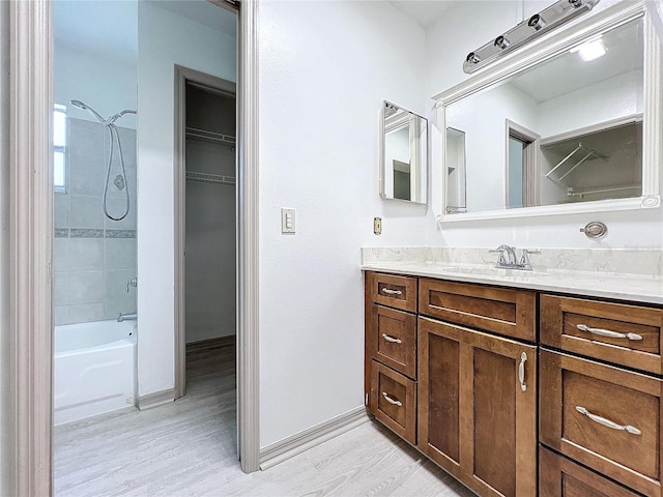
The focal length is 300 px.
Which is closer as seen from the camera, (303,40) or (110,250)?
(303,40)

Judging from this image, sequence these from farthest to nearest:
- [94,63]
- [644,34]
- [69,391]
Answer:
[94,63] → [69,391] → [644,34]

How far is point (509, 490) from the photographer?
103 centimetres

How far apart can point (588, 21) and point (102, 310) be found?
362cm

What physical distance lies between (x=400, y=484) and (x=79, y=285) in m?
2.69

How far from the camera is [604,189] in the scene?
1341mm

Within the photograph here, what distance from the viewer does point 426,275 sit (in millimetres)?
1349

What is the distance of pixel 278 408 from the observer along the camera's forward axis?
56.9 inches

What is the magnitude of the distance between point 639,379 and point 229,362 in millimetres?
2623

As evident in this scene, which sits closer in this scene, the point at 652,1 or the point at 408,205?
the point at 652,1

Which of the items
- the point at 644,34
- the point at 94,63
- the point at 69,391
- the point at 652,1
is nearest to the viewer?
the point at 652,1

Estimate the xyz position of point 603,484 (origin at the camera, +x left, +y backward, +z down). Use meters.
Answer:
(-0.75, -0.83, 0.65)

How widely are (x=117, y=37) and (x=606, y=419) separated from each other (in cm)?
355

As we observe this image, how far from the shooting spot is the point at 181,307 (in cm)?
206

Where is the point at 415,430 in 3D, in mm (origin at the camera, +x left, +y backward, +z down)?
(-389, -1378, 838)

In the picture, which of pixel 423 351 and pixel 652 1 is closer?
pixel 652 1

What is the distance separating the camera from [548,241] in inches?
60.0

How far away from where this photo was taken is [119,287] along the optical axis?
101 inches

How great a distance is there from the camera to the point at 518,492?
1.00 m

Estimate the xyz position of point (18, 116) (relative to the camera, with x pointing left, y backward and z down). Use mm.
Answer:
(907, -866, -382)

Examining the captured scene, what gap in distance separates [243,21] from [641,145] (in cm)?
179

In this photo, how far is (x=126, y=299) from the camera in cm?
258

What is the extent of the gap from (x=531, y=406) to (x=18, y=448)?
62.1 inches
